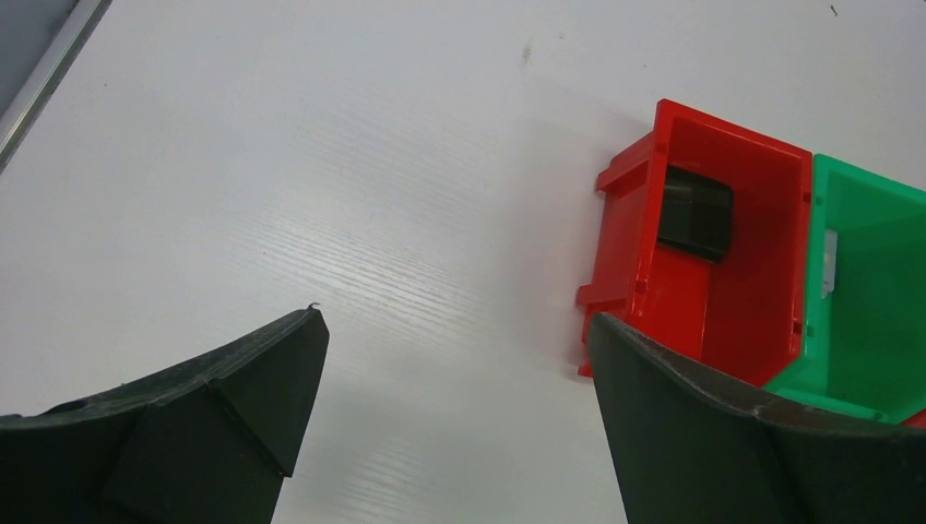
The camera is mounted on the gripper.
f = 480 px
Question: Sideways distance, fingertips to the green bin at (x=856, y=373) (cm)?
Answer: right 30.3

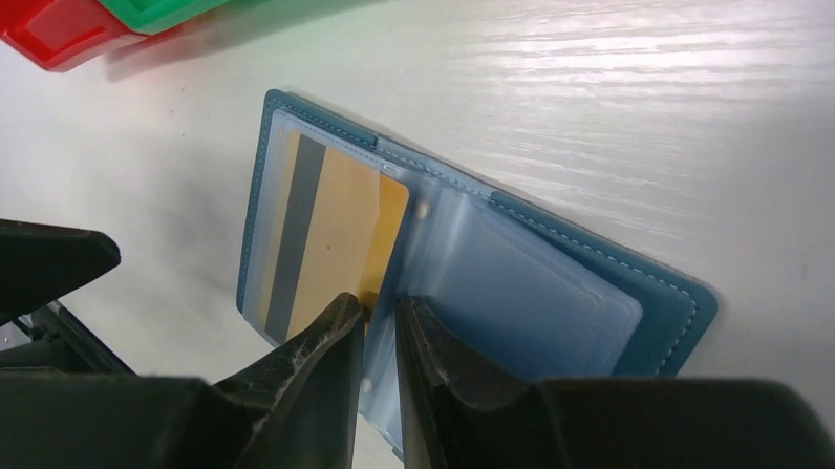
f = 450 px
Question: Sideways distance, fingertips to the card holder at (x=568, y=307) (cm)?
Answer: right 4.7

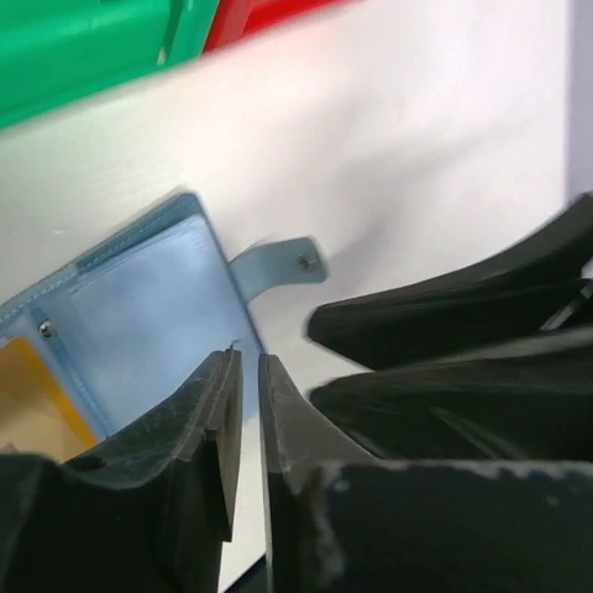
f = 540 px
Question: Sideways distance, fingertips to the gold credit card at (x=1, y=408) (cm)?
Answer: left 8.1

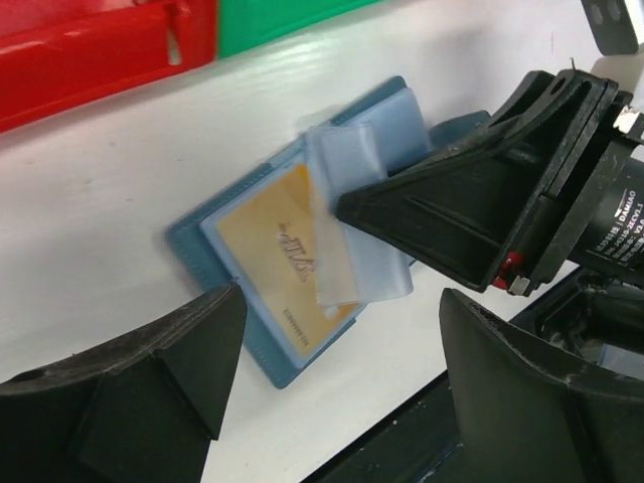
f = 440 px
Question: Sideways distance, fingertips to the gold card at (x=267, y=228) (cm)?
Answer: left 3.8

